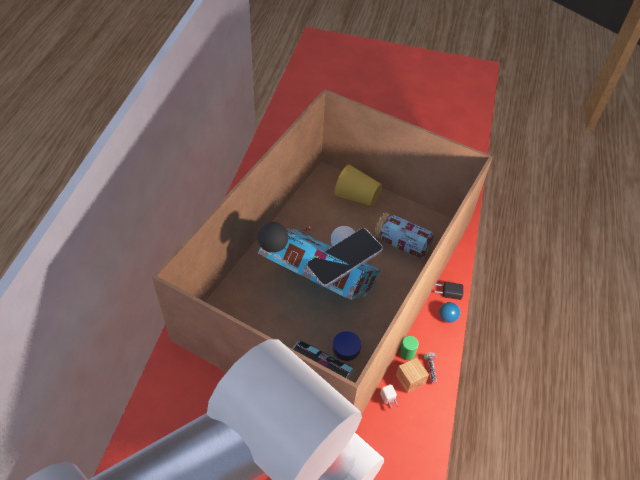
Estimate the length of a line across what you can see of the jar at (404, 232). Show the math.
Physical span ≈ 5.9 cm
Endpoints: (398, 247), (409, 222)
Span in the image = √((409 - 398)² + (247 - 222)²) = 27 px
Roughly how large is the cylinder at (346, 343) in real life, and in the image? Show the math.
Physical span ≈ 5.9 cm
Endpoints: (346, 331), (346, 360)
Span in the image = 360 - 331 = 29 px
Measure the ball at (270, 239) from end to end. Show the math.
Physical span ≈ 5.6 cm
Endpoints: (262, 248), (283, 227)
Span in the image = √((283 - 262)² + (248 - 227)²) = 30 px
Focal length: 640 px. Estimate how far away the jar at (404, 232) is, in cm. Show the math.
Distance = focal length · physical span / span in the image = 640 · 5.9 / 27 = 139.9 cm
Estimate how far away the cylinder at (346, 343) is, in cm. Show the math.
Distance = focal length · physical span / span in the image = 640 · 5.9 / 29 = 130.2 cm
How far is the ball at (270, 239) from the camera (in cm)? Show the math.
Distance = focal length · physical span / span in the image = 640 · 5.6 / 30 = 119.5 cm
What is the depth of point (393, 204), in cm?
151.4
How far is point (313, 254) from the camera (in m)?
1.230
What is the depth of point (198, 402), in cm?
119.3
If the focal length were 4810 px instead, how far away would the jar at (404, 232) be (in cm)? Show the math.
Distance = focal length · physical span / span in the image = 4810 · 5.9 / 27 = 1051.1 cm
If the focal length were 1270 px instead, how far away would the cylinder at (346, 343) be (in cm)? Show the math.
Distance = focal length · physical span / span in the image = 1270 · 5.9 / 29 = 258.4 cm
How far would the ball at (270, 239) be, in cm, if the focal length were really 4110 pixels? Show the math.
Distance = focal length · physical span / span in the image = 4110 · 5.6 / 30 = 767.2 cm
